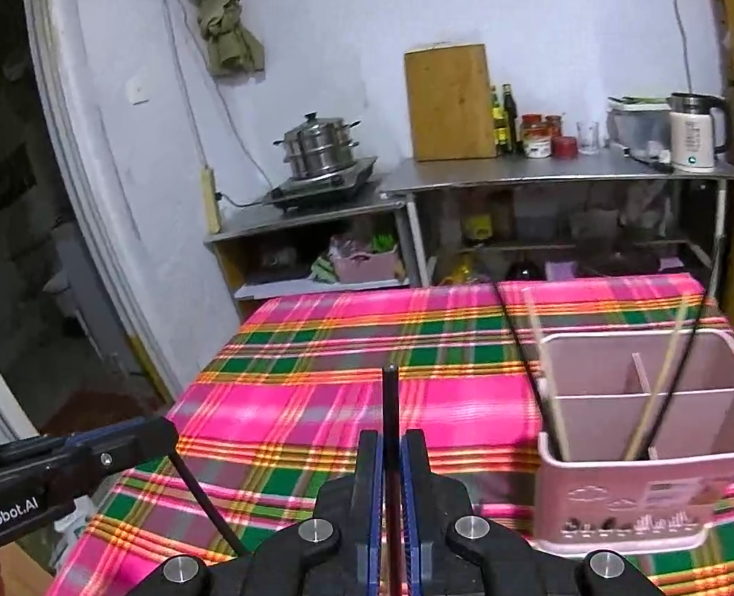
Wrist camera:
Give me the range from the camera to the surface at (x=175, y=117). A rough figure will do. Say it as you would aloud.
Answer:
One hundred thirty-four centimetres
Give me the range from the camera to the surface at (x=18, y=314). A rough figure will do. Say it as you would aloud.
Answer:
Two hundred forty-seven centimetres
Give me the range from the camera to the surface at (x=135, y=494). A rough figure will do. Say it as you would aloud.
Answer:
Forty-two centimetres
Give me the range from the camera to the surface at (x=422, y=96). A rough figure will do. Say it as you would aloud.
Answer:
One hundred fifty-one centimetres
Give me the range from the camera to the surface at (x=417, y=528). A rough figure will do. Say it as you would aloud.
Answer:
Eight centimetres
Give me the range from the camera to the surface at (x=364, y=3). A rough figure will do. Say it as you would aloud.
Answer:
One hundred forty-one centimetres
From this vantage point, how far off is the surface at (x=713, y=424)? A rough figure will do. Say it as you would aloud.
Answer:
Twenty-two centimetres
Tell me how far it is between the surface at (x=135, y=494) and the surface at (x=18, y=314). A rough figure will do. Say it as you would aloud.
Answer:
Three hundred twelve centimetres
